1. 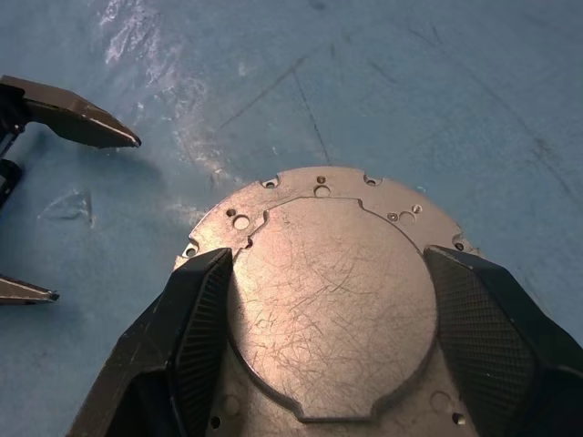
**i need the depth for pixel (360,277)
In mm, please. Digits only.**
95

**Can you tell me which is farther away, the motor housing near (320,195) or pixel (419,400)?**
motor housing near (320,195)

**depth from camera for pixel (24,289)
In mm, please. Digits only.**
127

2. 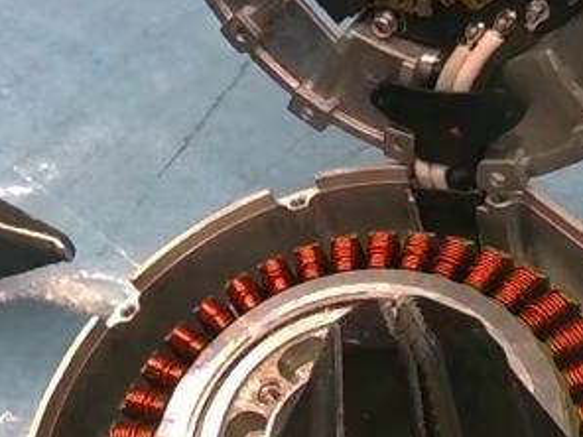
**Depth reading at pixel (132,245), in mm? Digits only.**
199

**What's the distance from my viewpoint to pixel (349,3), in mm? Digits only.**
124

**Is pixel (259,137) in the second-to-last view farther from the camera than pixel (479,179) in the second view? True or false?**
True

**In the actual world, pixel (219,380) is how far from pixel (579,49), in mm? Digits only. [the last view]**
73

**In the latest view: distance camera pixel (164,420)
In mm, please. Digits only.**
123

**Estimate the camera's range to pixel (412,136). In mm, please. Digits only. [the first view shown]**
175

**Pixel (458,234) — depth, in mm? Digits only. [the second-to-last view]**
107

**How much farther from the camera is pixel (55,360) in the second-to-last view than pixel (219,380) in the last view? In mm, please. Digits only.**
21

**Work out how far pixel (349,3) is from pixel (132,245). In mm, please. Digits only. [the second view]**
99

